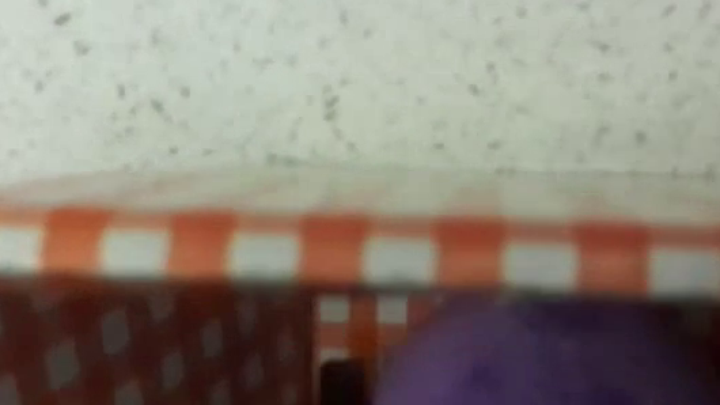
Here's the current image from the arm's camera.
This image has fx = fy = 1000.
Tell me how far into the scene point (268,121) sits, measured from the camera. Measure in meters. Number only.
0.179
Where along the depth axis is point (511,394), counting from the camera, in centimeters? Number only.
12.5
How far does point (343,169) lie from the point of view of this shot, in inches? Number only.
6.8
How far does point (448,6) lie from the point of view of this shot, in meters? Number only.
0.169
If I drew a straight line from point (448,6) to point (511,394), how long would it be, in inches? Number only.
2.8
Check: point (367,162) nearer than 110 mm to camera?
No.
